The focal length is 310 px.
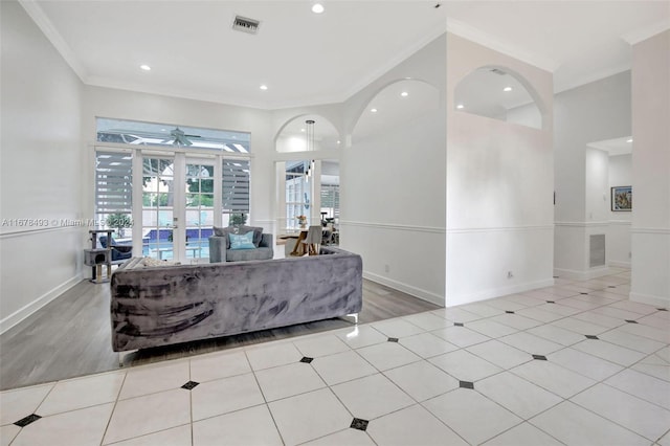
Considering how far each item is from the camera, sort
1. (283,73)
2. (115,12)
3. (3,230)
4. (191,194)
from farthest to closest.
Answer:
1. (191,194)
2. (283,73)
3. (115,12)
4. (3,230)

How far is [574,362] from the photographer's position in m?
2.46

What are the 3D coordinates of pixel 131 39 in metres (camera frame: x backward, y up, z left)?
(-4.12, 2.46, 2.73)

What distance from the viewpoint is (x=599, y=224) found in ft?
18.4

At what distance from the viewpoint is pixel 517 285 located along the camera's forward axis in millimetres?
4520

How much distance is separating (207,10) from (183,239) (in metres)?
4.12

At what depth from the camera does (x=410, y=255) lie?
14.5ft

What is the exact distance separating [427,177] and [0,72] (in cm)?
466

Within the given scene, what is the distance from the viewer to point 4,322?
2.99m

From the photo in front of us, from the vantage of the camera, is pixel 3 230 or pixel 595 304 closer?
pixel 3 230

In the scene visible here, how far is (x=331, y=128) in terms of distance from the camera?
332 inches

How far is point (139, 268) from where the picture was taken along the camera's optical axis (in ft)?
8.12

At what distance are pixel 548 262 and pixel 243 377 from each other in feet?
15.9

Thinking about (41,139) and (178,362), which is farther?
(41,139)

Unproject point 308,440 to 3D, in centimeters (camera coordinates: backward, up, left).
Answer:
(-162, -114, 14)

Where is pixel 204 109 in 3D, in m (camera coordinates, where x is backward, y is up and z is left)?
(-6.14, 2.27, 2.60)

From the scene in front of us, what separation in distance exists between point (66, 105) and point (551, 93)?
24.1 feet

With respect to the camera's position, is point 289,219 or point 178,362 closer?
point 178,362

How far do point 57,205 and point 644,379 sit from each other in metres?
6.46

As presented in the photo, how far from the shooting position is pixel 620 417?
71.1 inches

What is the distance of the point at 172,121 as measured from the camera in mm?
5883

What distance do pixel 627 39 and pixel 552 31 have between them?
1.13 meters

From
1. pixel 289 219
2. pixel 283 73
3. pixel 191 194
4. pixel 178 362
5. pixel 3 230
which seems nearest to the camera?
pixel 178 362
